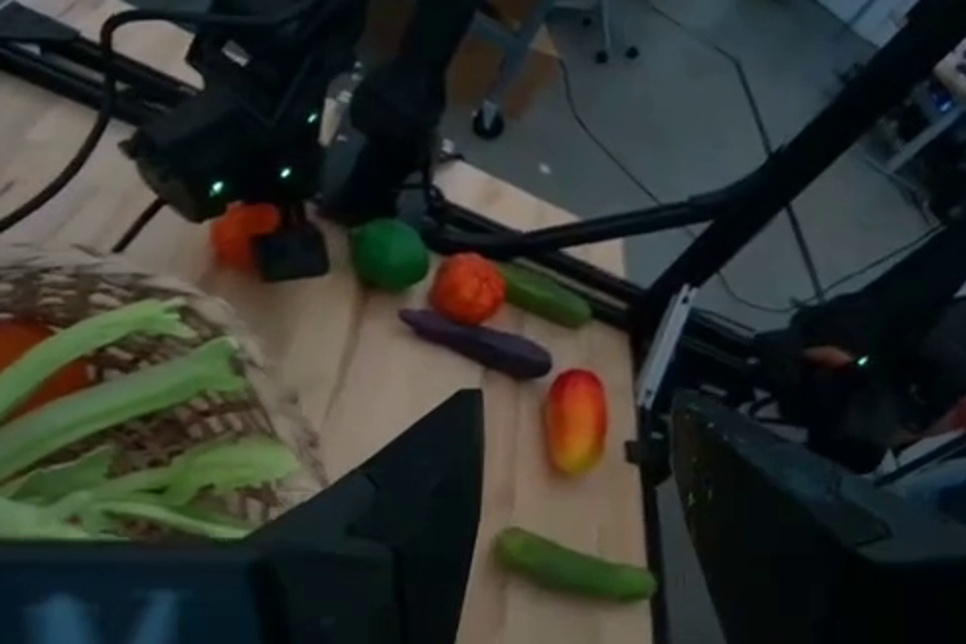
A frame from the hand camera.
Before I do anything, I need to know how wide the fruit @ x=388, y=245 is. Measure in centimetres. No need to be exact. Around 7 centimetres.
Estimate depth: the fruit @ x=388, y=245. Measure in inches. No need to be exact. Around 25 inches.
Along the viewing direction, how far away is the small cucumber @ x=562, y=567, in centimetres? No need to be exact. Around 54 centimetres.
